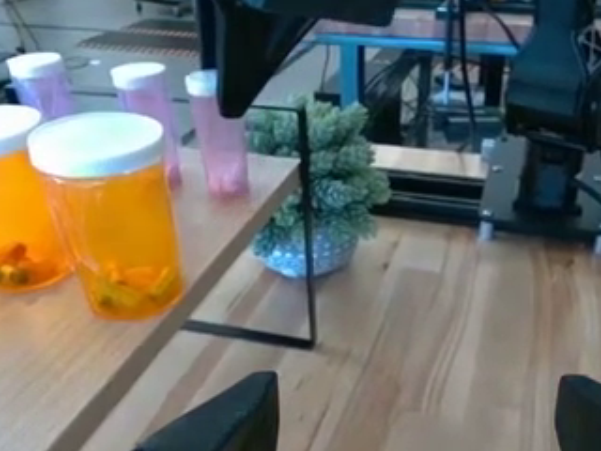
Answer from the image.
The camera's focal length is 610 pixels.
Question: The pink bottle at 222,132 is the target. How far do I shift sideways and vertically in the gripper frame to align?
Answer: 8.8cm left and 2.9cm up.

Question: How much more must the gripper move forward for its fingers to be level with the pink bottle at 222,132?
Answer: About 22.3cm.

